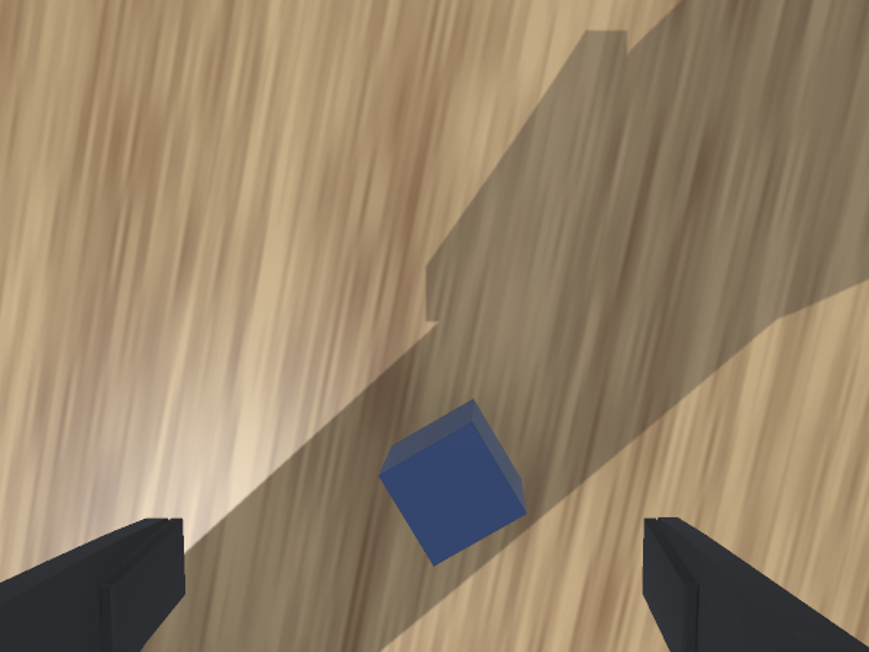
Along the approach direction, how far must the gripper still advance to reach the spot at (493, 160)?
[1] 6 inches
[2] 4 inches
2
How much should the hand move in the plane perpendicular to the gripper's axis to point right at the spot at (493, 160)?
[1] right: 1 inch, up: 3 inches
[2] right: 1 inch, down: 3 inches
1
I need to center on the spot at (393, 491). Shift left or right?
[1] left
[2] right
1
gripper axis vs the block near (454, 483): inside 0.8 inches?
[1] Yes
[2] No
1
